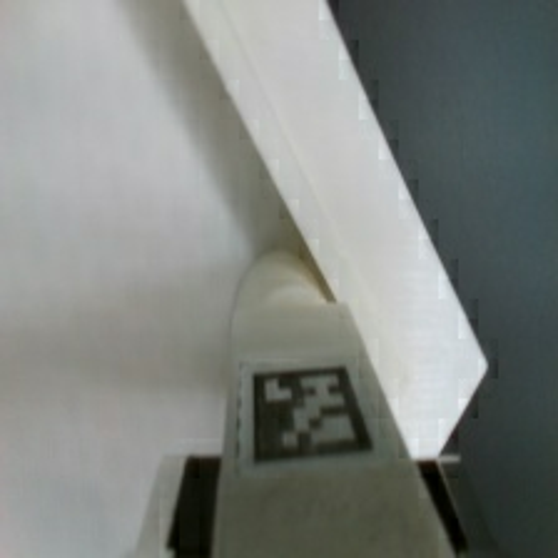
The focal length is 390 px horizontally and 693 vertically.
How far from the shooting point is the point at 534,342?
160 millimetres

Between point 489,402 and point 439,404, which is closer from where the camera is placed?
point 439,404

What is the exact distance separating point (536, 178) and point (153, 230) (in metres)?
0.141

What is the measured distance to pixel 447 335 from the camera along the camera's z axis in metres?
0.120

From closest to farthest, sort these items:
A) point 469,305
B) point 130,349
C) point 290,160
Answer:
point 290,160, point 130,349, point 469,305

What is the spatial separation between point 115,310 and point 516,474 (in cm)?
16.3

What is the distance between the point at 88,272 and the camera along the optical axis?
12.5cm

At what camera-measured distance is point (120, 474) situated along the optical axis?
0.135 metres

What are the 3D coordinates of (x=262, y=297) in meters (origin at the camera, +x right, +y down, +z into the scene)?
(-0.005, 0.003, 0.099)

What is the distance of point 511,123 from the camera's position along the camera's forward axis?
0.146 meters

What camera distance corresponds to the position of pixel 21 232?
0.396 ft

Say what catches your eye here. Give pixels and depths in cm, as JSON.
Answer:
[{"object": "dark table", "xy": [489, 125], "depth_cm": 14.4}, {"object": "leg", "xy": [349, 175], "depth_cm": 10.8}]

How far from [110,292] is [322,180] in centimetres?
7.1

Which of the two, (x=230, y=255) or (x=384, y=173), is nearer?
(x=384, y=173)

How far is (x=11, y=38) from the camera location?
113 mm

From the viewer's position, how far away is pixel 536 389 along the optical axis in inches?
6.42

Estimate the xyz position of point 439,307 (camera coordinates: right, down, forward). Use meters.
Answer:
(0.047, 0.006, 0.118)

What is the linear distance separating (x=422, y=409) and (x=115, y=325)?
9.8 centimetres
